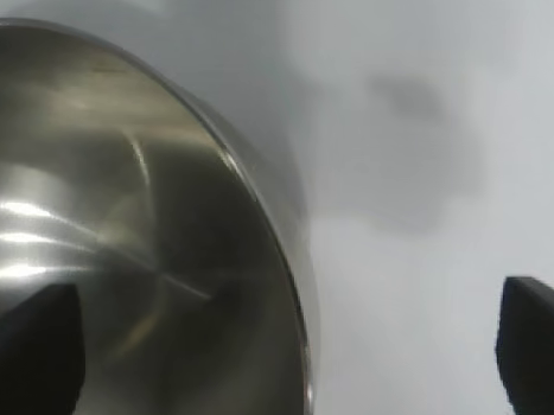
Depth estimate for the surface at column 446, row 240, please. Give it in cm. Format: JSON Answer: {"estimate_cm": 22.8}
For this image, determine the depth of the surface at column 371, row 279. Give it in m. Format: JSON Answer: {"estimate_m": 0.239}
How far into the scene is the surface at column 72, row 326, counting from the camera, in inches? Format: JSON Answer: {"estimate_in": 4.6}
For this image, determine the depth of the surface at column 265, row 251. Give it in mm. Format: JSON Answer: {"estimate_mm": 254}
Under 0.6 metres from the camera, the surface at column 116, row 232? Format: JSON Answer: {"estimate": true}
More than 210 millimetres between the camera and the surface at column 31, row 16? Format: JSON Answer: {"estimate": true}
